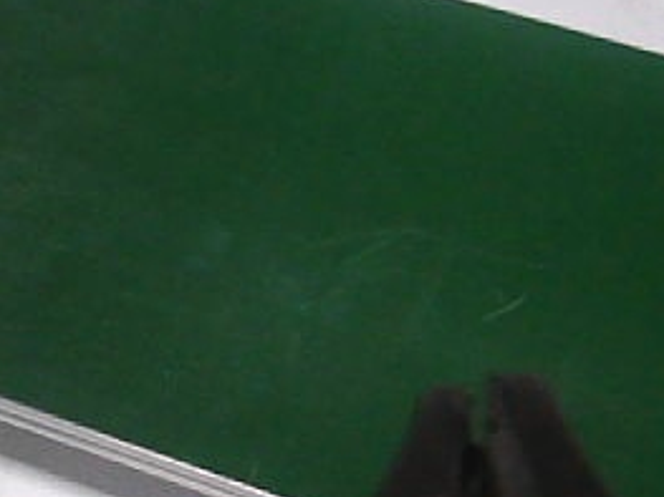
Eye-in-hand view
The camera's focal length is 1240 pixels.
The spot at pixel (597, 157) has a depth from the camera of 0.316 metres.
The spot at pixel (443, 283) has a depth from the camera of 0.307 metres.
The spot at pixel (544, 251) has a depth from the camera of 0.307 metres.
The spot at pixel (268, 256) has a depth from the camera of 0.317 metres.
